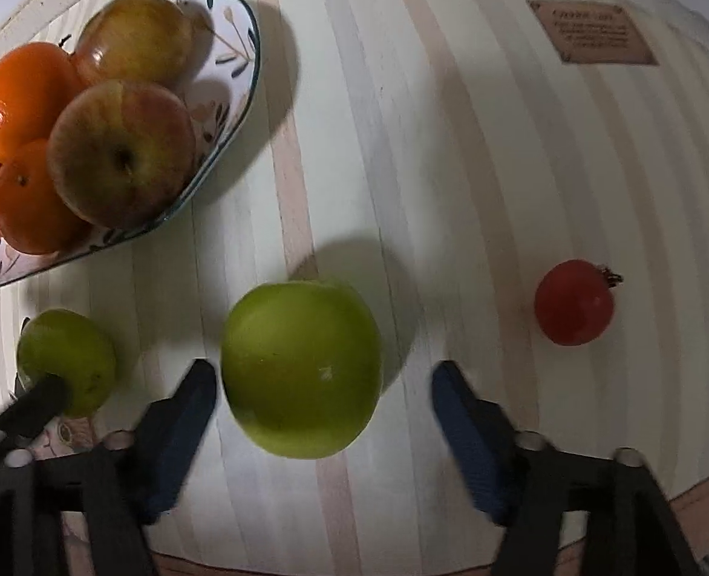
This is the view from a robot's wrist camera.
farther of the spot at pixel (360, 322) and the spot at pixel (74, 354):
the spot at pixel (74, 354)
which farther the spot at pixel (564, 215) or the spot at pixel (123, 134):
the spot at pixel (564, 215)
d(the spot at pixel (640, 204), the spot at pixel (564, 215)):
0.046 m
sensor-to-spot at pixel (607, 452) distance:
0.129 m
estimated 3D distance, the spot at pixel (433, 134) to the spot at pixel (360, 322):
0.093 m
